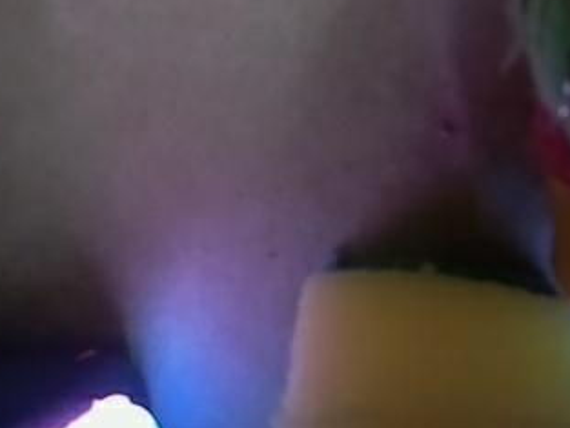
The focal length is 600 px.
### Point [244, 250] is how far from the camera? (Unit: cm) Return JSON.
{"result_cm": 7.5}

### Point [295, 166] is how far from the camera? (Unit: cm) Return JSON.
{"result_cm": 7.1}

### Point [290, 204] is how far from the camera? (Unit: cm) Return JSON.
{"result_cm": 7.2}

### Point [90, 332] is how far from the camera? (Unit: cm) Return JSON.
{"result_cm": 8.3}

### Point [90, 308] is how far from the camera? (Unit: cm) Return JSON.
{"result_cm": 8.2}

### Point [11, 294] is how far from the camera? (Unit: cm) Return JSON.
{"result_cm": 8.5}

